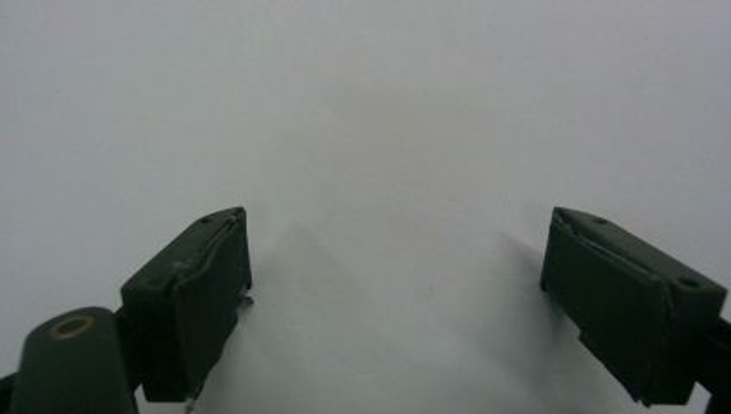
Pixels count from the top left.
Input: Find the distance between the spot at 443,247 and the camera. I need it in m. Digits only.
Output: 0.108
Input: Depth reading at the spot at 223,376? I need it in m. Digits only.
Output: 0.092
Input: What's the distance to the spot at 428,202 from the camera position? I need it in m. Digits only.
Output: 0.115
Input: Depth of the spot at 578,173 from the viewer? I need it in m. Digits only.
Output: 0.121
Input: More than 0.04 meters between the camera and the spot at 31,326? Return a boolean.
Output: True
